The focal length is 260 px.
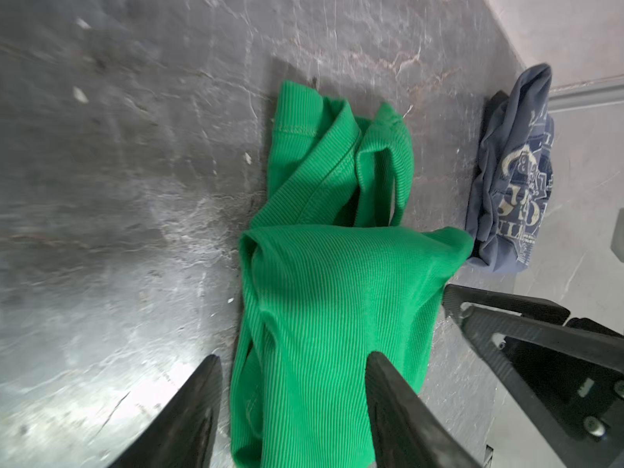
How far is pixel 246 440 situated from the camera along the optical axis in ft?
0.489

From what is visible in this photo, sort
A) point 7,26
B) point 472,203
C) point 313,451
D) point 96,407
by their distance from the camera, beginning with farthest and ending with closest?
1. point 472,203
2. point 313,451
3. point 96,407
4. point 7,26

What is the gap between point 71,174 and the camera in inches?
3.72

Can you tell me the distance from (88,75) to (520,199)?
442mm

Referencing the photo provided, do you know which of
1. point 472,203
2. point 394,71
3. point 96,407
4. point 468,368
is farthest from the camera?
point 468,368

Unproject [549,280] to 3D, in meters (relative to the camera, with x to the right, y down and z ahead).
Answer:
(0.483, 0.089, 0.576)

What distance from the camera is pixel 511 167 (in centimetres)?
33.5

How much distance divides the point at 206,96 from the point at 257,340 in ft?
0.370

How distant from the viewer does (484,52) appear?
326 millimetres

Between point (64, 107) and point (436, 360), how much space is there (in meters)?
0.413

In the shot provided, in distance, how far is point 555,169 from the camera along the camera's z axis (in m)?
0.563

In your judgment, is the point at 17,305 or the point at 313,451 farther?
the point at 313,451

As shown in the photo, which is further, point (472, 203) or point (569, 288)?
point (569, 288)

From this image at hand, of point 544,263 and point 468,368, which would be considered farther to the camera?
point 544,263

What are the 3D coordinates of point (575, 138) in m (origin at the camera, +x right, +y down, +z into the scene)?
(0.510, -0.175, 0.543)

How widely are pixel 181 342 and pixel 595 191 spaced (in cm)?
72.9

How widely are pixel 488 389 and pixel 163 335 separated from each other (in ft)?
2.045

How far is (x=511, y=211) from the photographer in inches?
14.22

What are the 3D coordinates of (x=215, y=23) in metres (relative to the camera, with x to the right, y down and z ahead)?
(-0.047, -0.096, 0.121)

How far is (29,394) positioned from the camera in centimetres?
9.6

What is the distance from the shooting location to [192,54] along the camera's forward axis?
11.7 cm

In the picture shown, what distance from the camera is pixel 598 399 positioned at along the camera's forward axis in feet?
0.435

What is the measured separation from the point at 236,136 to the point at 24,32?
0.268 ft
